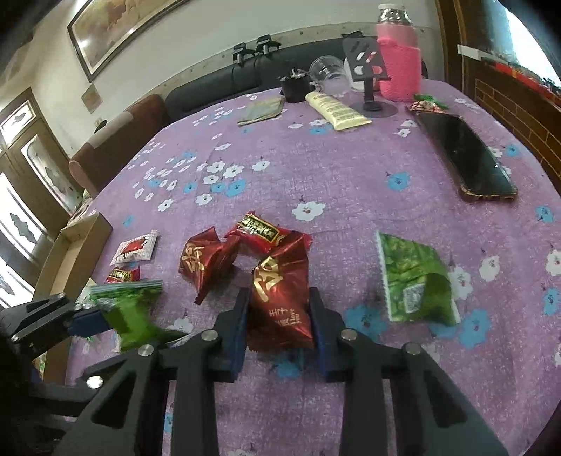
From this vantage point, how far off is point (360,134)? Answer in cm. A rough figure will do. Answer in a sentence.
Point (360,134) appears at a camera distance of 23cm.
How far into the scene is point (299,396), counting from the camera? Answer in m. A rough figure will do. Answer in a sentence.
The depth of point (299,396) is 0.09m.
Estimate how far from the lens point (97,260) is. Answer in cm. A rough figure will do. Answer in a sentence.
The camera sees point (97,260) at a depth of 24cm.
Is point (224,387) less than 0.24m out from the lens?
yep
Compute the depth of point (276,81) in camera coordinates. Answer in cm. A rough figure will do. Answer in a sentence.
Measured from the camera, point (276,81) is 106cm away.
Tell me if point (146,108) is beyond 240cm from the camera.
nope
